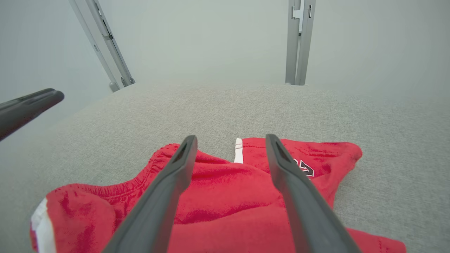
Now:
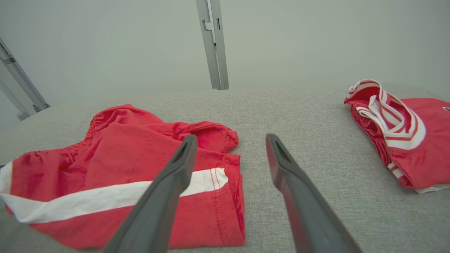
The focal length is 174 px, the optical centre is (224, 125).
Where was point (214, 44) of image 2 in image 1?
[299, 34]
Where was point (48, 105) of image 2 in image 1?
[133, 79]
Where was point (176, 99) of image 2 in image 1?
[259, 90]
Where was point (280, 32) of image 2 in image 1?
[386, 25]
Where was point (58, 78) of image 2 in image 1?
[144, 57]
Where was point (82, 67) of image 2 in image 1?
[164, 49]
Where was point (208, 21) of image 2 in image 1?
[298, 8]
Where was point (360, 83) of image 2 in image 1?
out of view
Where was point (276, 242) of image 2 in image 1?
out of view
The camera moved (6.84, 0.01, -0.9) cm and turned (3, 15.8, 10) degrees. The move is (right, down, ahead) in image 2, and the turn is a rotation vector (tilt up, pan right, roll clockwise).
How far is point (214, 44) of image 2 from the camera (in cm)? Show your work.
In image 1: (299, 34)
Lens distortion: small
With the camera's turn undone = (299, 34) rotated by (-3, -15.8, -10) degrees = (232, 44)
Disparity in x = 232 - 214 = 18 px
Pixels from centre = 232 - 224 = 8 px
Depth = (focal length * move right - pixels from centre * move ahead) / disparity = (174 * 6.84 - 8 * (-0.9)) / 18 = (1190.16 - (-7.2)) / 18 = 1197.36 / 18 = 66.5 cm
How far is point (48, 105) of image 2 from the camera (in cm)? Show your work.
In image 1: (133, 79)
Lens distortion: too large to triangulate
Depth by eye: about 96.2 cm
